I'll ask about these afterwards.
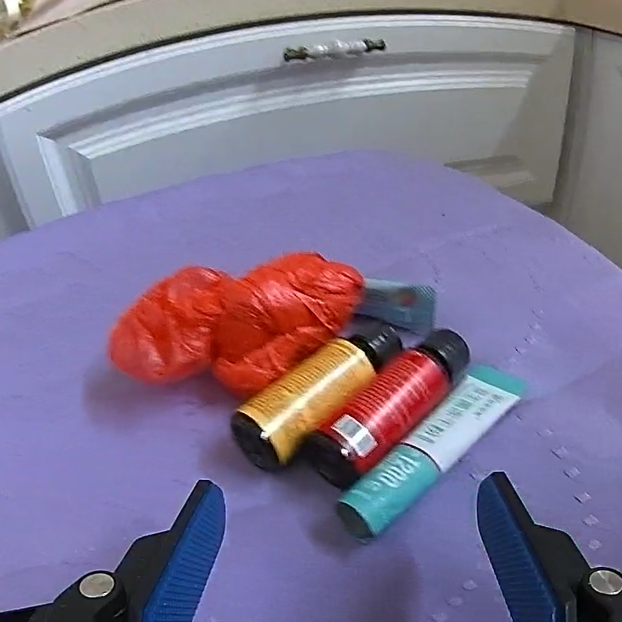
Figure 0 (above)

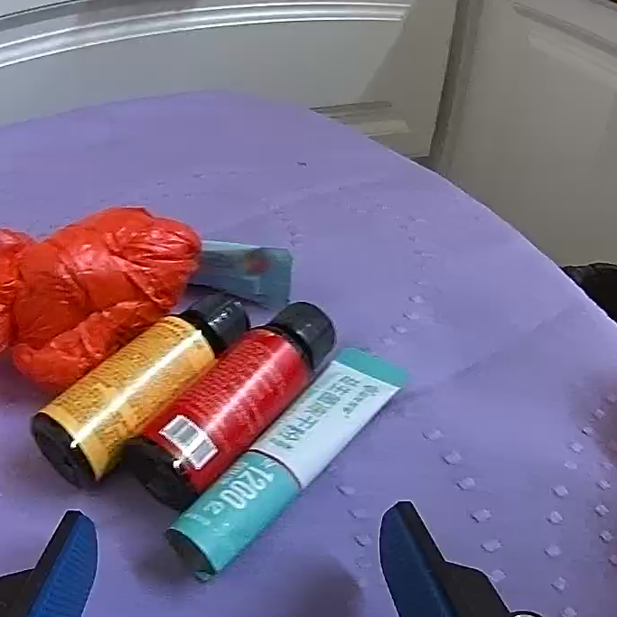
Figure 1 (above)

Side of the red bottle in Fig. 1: left.
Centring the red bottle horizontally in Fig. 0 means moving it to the left.
